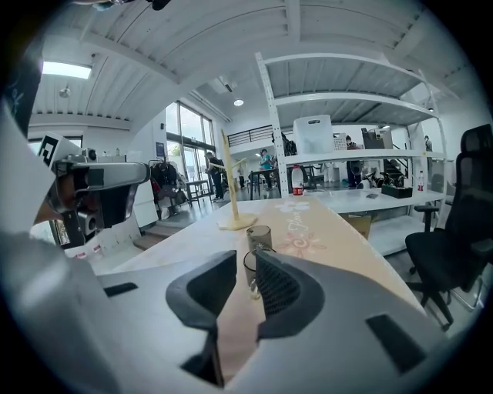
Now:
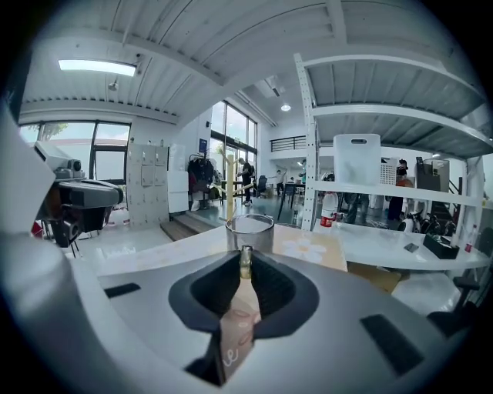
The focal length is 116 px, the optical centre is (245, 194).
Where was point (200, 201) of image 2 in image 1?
[169, 207]
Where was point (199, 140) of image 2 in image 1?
[156, 144]
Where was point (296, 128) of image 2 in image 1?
[250, 121]
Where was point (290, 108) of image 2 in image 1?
[243, 103]
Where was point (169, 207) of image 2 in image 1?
[138, 221]
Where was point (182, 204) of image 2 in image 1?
[151, 215]
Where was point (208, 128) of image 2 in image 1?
[163, 131]
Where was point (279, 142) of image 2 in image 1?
[235, 137]
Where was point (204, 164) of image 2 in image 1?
[166, 168]
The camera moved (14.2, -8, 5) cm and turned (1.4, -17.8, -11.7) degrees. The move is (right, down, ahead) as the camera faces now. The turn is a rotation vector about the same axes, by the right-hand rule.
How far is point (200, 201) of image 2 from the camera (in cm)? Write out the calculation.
In image 1: (169, 207)
Lens distortion: too large to triangulate
Depth ≈ 318.4 cm
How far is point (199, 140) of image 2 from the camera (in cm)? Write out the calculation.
In image 1: (156, 144)
Lens distortion: too large to triangulate
Depth ≈ 331.1 cm
